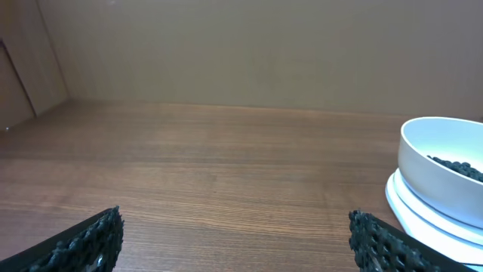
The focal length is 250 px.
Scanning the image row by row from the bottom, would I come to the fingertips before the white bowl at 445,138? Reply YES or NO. YES.
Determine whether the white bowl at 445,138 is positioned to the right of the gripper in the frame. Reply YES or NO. YES
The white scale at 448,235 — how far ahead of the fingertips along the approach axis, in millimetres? About 120 millimetres along the axis.
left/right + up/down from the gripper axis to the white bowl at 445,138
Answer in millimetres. In the gripper's frame, pointing the fingers straight at the white bowl at 445,138 calls for a shift of 291 millimetres right and 83 millimetres down.
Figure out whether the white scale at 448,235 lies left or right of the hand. I'd say right.
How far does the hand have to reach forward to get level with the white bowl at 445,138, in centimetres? Approximately 24.0 centimetres.
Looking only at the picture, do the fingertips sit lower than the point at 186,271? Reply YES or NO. NO.
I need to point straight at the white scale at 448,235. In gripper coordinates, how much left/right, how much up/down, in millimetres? It's 226 millimetres right and 141 millimetres down in the gripper's frame.
